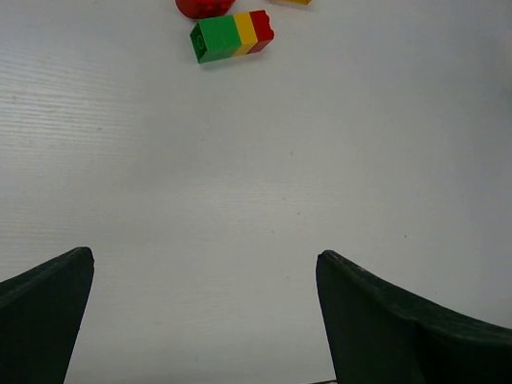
Operator: What is the lateral distance, with direction, from the gripper tips to the yellow brick near (243, 22)? No need to be exact. Reply in plain English.
Robot: Something like 3 centimetres to the right.
Operator: What's the camera depth reading for the yellow brick near (243, 22)? No need to be exact. Reply in plain English.
Robot: Maybe 37 centimetres.
